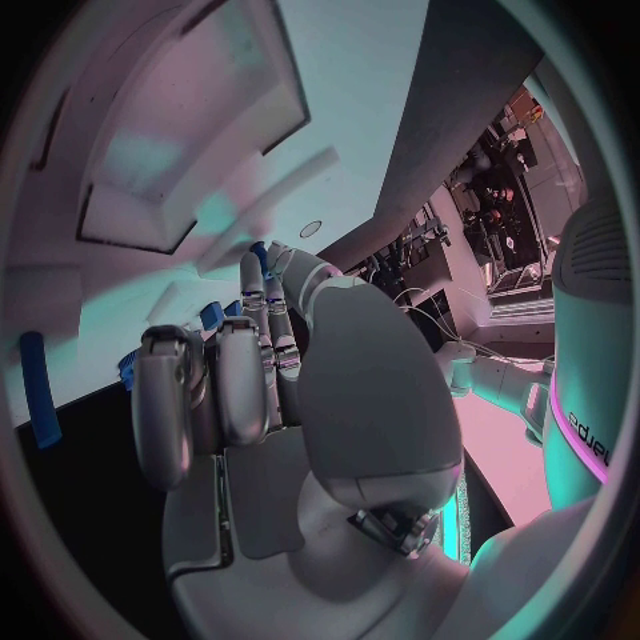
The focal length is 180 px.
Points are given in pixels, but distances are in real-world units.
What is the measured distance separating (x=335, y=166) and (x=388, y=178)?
9.5 centimetres

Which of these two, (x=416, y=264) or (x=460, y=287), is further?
(x=460, y=287)

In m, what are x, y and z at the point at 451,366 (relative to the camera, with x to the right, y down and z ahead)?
(0.352, 0.098, 0.380)

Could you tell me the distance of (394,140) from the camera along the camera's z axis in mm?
101

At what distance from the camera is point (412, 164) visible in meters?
0.149

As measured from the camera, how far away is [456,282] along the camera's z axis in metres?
2.484

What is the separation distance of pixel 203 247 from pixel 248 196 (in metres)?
0.041

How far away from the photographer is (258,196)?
9.0 cm

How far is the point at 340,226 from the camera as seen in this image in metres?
0.208

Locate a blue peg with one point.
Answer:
(42, 387)

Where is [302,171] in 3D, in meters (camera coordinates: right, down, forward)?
(-0.007, -0.068, 0.090)

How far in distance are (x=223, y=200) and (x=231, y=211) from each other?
10mm

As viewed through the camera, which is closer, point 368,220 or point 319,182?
point 319,182

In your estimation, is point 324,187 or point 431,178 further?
point 431,178

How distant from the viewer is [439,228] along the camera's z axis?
1.181 meters

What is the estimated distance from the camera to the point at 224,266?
0.403ft

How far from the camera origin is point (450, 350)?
40.2 centimetres
